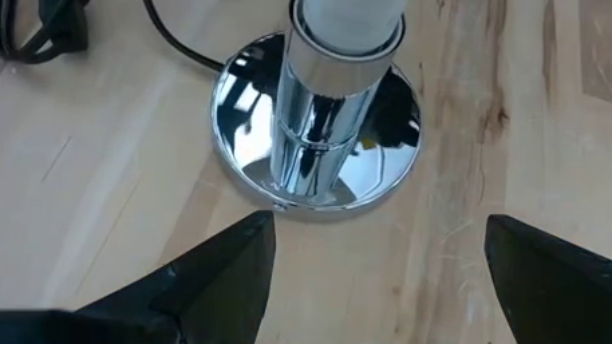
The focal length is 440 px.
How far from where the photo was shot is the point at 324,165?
18.7cm

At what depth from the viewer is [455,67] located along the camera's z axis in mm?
239

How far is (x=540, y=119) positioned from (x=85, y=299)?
234 millimetres

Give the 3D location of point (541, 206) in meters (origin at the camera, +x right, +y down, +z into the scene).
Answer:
(0.117, 0.017, 0.208)

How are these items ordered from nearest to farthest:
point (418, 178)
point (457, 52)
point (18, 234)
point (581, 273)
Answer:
point (581, 273) < point (18, 234) < point (418, 178) < point (457, 52)

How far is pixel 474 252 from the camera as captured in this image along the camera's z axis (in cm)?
19.4

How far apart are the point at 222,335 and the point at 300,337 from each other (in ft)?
0.340

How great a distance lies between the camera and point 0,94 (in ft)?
0.659

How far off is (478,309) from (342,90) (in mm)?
112

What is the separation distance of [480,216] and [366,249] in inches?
2.33

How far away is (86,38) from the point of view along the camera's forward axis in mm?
211

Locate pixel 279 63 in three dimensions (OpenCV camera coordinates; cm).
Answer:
(-1.3, -5.3, 21.0)

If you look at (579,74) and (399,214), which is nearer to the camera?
(399,214)

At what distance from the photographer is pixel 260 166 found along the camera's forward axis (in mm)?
189

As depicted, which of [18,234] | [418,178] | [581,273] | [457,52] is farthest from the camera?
[457,52]

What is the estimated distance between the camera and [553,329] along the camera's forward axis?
0.074 m

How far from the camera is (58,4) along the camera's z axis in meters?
0.191

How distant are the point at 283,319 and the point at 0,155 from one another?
0.451ft

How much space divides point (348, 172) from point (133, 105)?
0.106 meters

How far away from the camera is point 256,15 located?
0.238m

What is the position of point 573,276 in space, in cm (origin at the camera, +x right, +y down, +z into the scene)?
(4.3, 1.7, 6.8)

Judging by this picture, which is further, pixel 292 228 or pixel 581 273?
pixel 292 228

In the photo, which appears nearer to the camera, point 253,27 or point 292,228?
point 292,228
